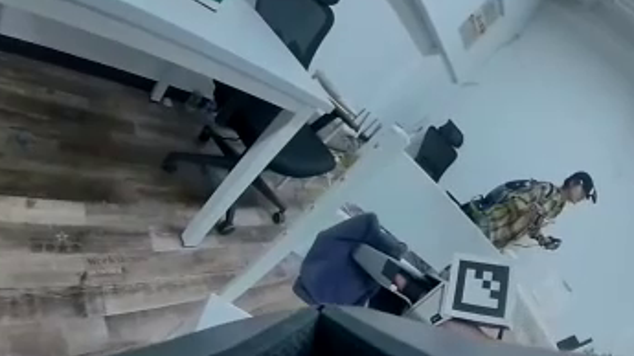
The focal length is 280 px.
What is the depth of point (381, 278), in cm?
30.4
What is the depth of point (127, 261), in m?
0.78
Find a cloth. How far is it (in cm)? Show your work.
Position in the image: (331, 278)
Opposite edges: (314, 239), (378, 286)
Size in pixels = √((378 - 314)² + (286 - 239)²) = 79 px
Physical size ≈ 10.3 cm
Distance from the camera = focal length × physical size / size in pixels = 280 × 10.3 / 79 = 36.5 cm
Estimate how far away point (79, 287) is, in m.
0.62
